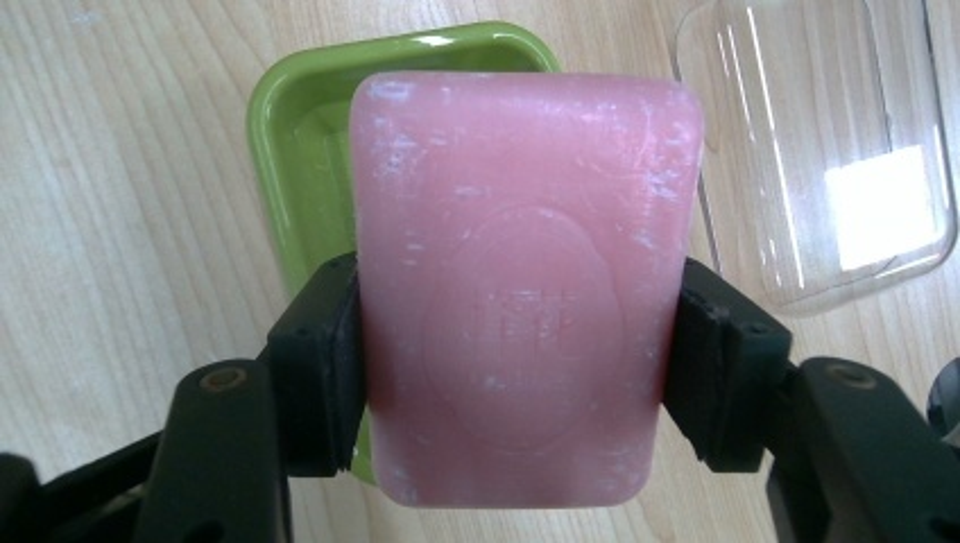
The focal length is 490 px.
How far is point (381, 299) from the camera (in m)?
0.069
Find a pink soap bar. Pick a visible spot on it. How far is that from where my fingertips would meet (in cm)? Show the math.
Where the fingertips would meet: at (518, 299), depth ≈ 11.2 cm
Pink soap bar: at (524, 170), depth ≈ 6.1 cm
Ahead = object depth - fingertip depth = 6.1 - 11.2 = -5.1 cm
Right of the fingertips ≈ -0.3 cm
Down from the fingertips ≈ -1.9 cm
Distance = √(ahead² + right² + down²) = √((-5.1)² + (-0.3)² + (-1.9)²) = 5.5 cm
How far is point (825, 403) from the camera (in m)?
0.060
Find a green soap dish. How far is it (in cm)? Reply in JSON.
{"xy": [297, 114], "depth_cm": 14.5}
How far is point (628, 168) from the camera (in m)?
0.061
